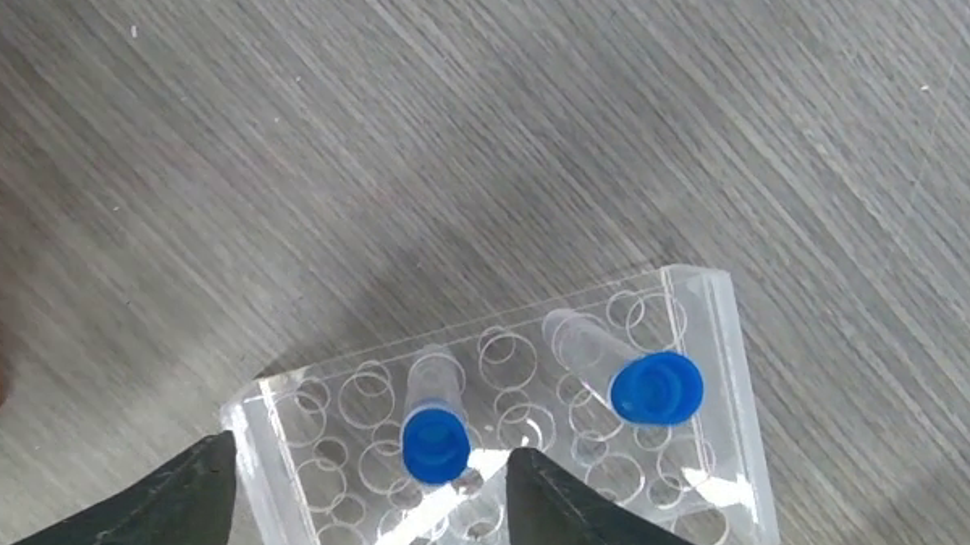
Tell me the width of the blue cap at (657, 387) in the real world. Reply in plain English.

Somewhere near 1.5 cm.

